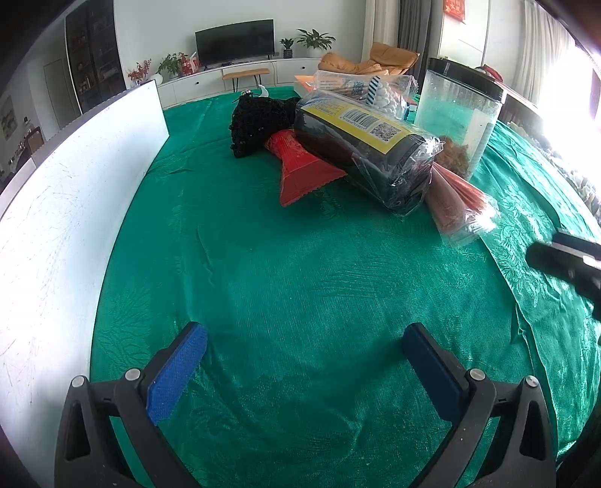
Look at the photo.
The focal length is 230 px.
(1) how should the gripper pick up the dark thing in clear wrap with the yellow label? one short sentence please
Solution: grip it firmly around its sides rather than by the loose plastic, which could slip or tear.
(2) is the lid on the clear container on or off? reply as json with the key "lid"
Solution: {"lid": "on"}
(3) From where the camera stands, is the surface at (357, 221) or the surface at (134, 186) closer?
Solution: the surface at (357, 221)
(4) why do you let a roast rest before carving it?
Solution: so it keeps more of its juices
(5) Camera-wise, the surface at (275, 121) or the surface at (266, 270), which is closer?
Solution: the surface at (266, 270)
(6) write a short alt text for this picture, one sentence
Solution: a robot gripper reaches over a shiny green tablecloth toward a cluster of packaged items in a bright room.
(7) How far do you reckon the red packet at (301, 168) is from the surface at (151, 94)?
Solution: 25 cm
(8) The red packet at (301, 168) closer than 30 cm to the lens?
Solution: yes
